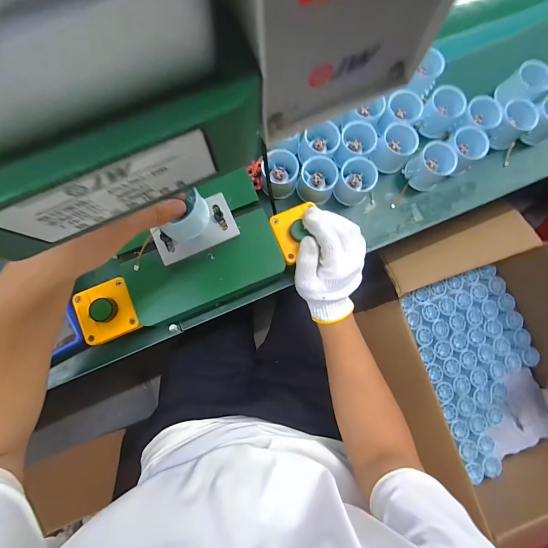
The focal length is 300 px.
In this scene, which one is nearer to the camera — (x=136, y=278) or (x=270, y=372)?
(x=136, y=278)

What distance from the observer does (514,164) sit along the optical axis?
19.64 inches

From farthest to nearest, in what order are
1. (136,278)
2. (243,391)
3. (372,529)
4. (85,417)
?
(85,417) > (243,391) > (136,278) > (372,529)

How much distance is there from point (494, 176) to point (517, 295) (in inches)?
26.09

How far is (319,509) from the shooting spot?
340 millimetres

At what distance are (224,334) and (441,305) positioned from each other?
2.243 ft

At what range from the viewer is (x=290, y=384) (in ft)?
1.774

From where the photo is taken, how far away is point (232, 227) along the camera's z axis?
14.84 inches

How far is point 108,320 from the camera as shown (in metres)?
0.366

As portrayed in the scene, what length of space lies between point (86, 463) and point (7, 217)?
1.155 metres

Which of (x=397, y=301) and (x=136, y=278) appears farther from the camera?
(x=397, y=301)

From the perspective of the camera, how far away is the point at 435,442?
665mm

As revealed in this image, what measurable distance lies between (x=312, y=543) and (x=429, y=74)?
630 mm

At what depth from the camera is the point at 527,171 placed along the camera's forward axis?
488 millimetres

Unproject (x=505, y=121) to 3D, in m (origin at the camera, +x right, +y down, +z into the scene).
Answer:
(0.354, -0.233, 0.454)

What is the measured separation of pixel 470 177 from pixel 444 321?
1.872 feet

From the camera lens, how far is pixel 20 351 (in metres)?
0.280

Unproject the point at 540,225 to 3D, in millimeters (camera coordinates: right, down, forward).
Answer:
(1101, -203, 1237)

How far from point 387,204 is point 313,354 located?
28.8cm

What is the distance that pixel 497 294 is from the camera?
94.2cm

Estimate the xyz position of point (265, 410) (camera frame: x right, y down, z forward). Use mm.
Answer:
(-14, 229, 514)

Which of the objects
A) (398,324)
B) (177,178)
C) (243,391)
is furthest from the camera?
(398,324)

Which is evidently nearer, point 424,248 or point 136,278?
point 136,278
